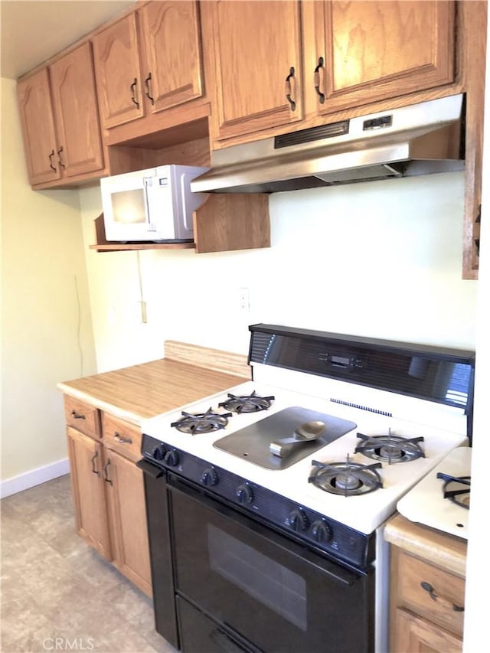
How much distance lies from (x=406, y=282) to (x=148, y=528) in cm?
126

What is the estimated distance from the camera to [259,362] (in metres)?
2.00

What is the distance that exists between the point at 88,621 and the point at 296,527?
135 centimetres

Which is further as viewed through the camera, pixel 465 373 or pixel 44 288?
pixel 44 288

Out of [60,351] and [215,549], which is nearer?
[215,549]

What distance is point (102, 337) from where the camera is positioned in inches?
129

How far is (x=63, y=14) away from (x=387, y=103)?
157cm

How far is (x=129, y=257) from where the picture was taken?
2.85 meters

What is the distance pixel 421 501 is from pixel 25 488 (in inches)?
111

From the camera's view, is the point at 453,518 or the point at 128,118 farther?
the point at 128,118

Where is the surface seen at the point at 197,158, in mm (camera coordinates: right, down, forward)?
(-215, -769, 2219)

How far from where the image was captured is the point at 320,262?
184 centimetres

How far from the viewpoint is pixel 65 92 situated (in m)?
2.42

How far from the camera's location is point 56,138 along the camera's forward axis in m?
2.59

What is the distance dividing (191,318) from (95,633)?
4.64 feet

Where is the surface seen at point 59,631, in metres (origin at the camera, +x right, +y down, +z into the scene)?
(-0.76, 1.24, 1.98)

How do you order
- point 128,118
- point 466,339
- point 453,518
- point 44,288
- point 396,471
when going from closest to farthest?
point 453,518
point 396,471
point 466,339
point 128,118
point 44,288

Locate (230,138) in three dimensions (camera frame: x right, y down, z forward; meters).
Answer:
(-0.05, -0.65, 1.67)

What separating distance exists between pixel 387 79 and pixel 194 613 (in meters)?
1.73

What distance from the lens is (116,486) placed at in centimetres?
204

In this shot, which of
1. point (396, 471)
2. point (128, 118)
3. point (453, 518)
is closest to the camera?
point (453, 518)

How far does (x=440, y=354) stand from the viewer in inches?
57.0

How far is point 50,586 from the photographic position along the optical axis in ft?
7.34
